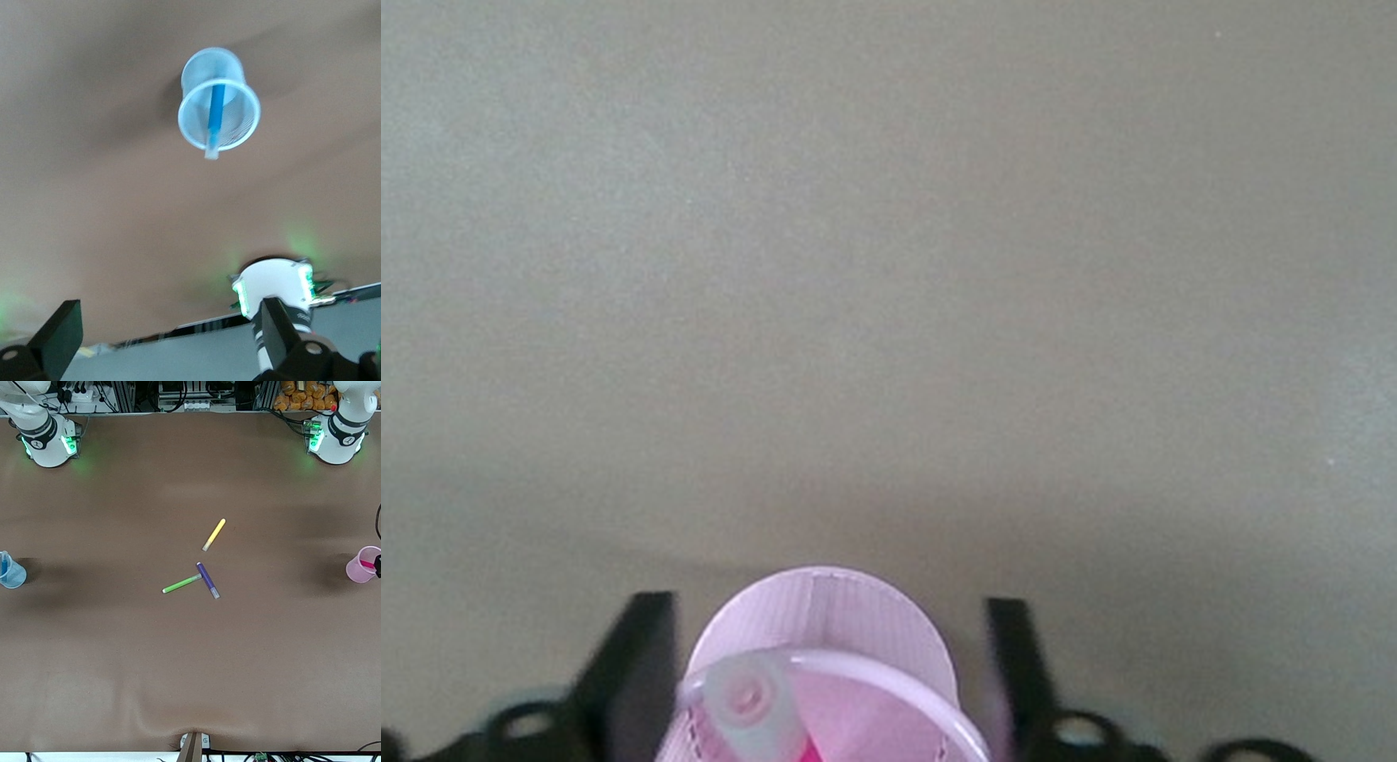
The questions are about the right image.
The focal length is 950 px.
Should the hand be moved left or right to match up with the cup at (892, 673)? right
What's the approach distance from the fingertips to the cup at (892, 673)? 2.3 centimeters
